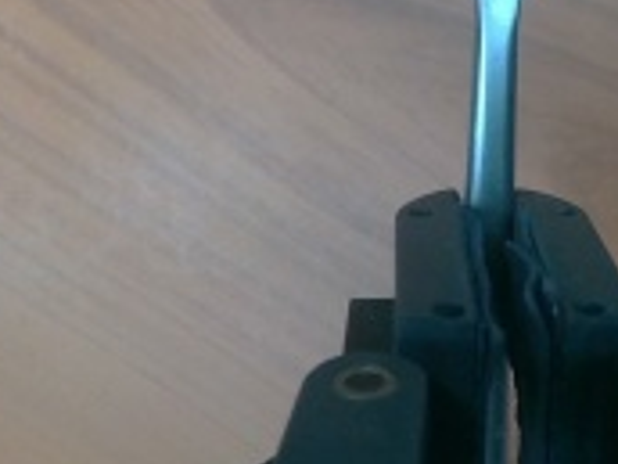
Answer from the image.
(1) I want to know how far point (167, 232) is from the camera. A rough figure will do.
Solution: About 17 centimeters.
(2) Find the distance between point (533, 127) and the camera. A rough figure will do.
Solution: About 14 centimeters.
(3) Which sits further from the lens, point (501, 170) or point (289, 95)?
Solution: Point (289, 95).
